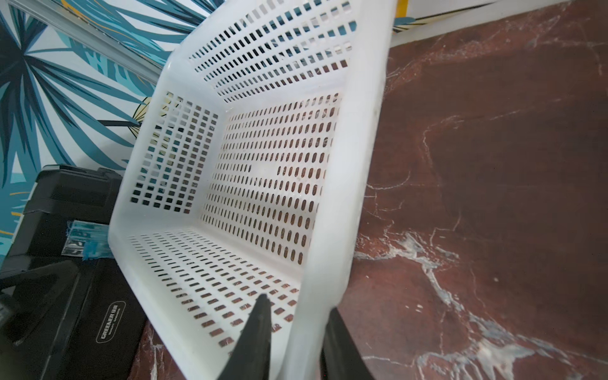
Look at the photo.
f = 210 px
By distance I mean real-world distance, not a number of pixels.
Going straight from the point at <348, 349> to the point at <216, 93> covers 0.369 m.
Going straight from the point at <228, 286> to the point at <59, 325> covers 0.302 m.
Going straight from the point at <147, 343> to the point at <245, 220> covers 0.296 m.
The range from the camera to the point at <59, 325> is 0.290 m.
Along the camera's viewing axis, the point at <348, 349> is 0.065 m out.
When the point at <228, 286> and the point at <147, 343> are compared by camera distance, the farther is the point at <147, 343>.
